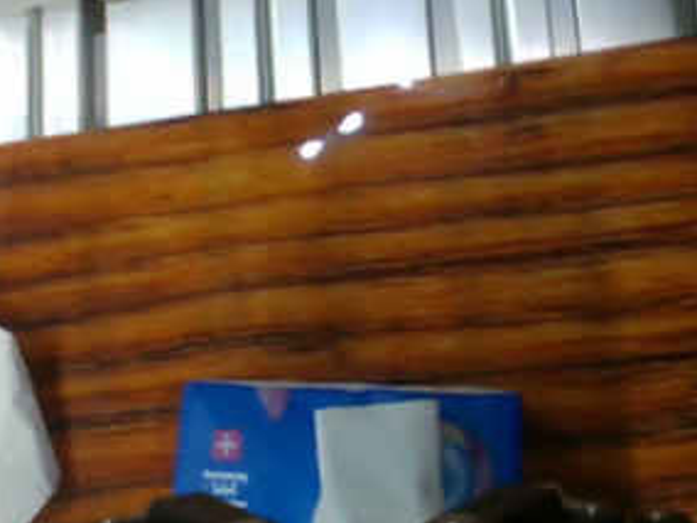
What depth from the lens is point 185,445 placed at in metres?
0.30

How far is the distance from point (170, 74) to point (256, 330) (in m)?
0.09

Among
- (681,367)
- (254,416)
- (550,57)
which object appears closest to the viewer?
(254,416)

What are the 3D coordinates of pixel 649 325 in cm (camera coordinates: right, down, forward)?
(9.1, 1.9, 33.6)

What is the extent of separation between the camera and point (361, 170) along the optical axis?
0.35 meters

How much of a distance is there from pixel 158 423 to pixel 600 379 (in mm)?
136

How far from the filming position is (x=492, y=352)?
13.39 inches

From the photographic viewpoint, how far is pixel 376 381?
0.34 meters

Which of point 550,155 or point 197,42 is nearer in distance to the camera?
point 550,155

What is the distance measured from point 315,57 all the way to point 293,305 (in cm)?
8.3

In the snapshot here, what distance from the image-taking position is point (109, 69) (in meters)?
0.37

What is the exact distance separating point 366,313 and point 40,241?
11.0 cm

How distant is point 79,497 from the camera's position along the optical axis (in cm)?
34.8

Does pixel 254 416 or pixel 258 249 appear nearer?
pixel 254 416

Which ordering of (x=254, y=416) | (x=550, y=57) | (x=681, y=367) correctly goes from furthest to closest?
(x=550, y=57)
(x=681, y=367)
(x=254, y=416)

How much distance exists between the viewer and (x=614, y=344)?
0.34 metres

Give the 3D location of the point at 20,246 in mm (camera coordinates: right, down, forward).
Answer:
(-107, -5, 364)

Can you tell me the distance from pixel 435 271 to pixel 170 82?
4.31 inches

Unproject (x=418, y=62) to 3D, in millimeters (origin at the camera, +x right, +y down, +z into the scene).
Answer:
(23, -65, 359)

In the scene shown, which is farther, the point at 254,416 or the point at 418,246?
the point at 418,246

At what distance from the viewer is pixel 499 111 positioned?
0.35 m

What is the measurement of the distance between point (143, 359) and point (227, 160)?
6.9 centimetres

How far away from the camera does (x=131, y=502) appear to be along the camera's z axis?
346mm
